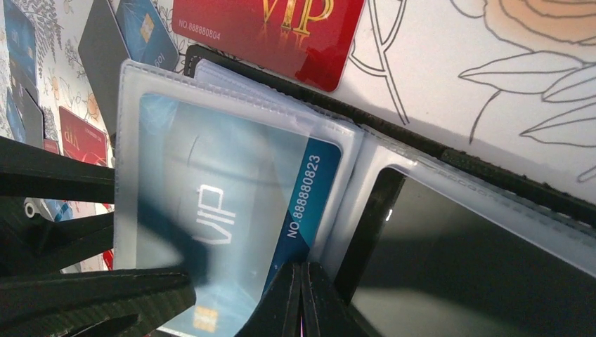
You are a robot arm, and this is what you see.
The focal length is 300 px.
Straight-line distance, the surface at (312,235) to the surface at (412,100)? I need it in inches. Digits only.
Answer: 1.8
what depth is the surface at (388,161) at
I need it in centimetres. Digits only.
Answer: 7.2
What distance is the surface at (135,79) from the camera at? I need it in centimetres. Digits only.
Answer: 7.4
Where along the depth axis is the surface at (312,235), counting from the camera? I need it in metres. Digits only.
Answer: 0.086
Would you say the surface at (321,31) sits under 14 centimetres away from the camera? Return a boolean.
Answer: true
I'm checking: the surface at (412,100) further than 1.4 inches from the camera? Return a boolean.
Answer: true
